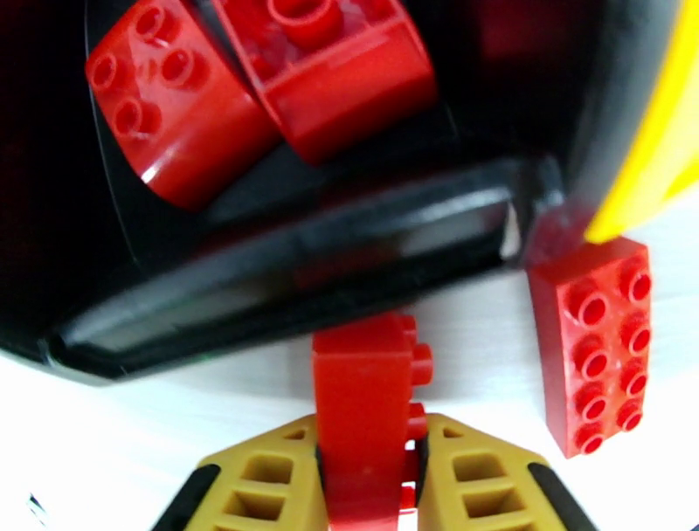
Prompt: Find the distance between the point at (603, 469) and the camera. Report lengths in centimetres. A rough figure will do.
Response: 11 centimeters

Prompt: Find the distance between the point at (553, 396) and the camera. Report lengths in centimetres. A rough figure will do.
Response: 9 centimeters

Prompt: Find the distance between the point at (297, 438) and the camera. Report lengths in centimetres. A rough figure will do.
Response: 7 centimeters

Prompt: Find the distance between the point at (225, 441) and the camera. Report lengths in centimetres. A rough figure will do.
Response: 11 centimeters

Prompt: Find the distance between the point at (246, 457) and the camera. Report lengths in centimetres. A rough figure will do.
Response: 6 centimeters

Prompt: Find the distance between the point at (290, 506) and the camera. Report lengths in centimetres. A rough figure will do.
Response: 5 centimeters

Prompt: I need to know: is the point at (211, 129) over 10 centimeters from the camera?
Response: no

